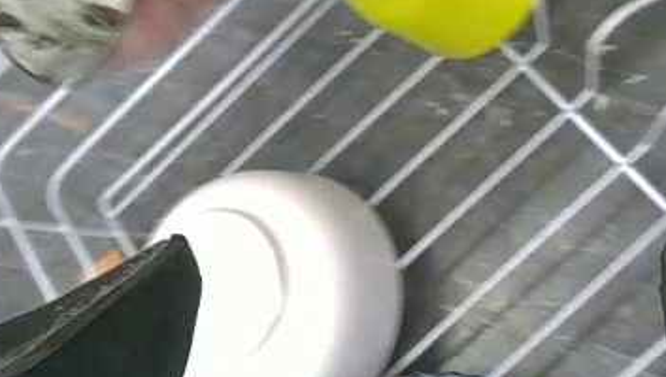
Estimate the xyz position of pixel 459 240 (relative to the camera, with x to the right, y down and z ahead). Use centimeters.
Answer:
(5.6, 2.3, 35.3)

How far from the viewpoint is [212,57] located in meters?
0.44

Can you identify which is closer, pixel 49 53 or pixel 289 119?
pixel 49 53

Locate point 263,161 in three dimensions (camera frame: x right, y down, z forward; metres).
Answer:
(-0.033, -0.014, 0.406)

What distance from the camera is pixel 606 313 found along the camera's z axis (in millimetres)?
318

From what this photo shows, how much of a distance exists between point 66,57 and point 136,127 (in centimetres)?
18.8

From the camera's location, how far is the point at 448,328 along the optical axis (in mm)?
345

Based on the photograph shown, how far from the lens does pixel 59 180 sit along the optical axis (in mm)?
459

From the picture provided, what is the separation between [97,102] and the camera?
462 mm

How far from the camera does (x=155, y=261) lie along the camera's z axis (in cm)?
13.3

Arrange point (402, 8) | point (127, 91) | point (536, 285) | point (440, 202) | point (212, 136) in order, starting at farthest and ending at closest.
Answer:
point (127, 91)
point (212, 136)
point (440, 202)
point (536, 285)
point (402, 8)

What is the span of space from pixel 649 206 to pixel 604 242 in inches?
0.93

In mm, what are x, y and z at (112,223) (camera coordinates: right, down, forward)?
(-111, 18, 436)

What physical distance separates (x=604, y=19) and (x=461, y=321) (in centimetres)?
14.7

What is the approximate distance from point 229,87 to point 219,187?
113 mm

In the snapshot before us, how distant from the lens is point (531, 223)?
0.34 m

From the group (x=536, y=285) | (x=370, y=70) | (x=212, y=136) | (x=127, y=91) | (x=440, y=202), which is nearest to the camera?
(x=536, y=285)

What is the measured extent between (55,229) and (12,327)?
36.0cm

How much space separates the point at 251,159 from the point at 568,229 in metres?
0.16

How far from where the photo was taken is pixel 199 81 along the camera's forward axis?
43.6 cm

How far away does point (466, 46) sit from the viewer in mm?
304

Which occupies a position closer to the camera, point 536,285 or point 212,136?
point 536,285
